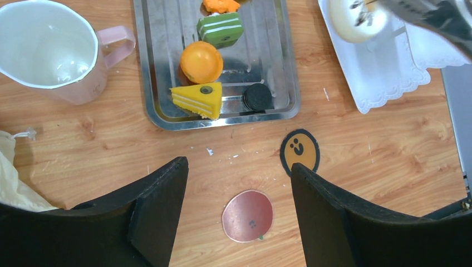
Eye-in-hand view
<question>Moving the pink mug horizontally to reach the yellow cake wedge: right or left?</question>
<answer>right</answer>
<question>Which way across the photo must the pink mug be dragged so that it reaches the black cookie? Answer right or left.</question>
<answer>right</answer>
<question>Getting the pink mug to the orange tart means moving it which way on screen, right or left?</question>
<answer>right</answer>
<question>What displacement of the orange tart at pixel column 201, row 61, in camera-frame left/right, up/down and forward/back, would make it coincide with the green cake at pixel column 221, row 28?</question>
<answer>right 27 millimetres; up 56 millimetres; forward 18 millimetres</answer>
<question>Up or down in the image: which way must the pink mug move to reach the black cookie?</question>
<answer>down</answer>
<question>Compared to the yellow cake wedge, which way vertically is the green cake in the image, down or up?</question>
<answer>up</answer>
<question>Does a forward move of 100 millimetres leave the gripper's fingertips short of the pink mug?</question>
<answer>yes</answer>
